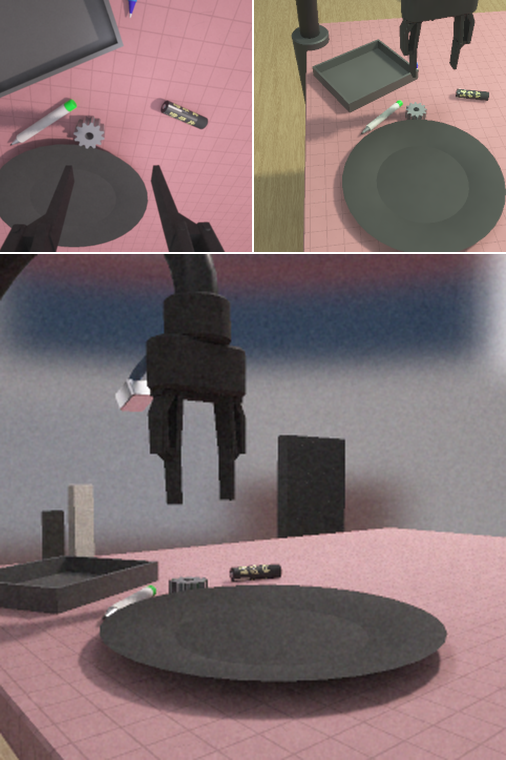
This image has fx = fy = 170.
The battery at <184, 115> — depth?
Answer: 23.1 centimetres.
What's the spatial distance between the gear at <91, 127> and the plate at <93, 198>?
Answer: 15.8 centimetres.
What's the as-the-crow-flies distance from the marker at <45, 122> to the battery at <184, 115>?
Answer: 18.2 centimetres.
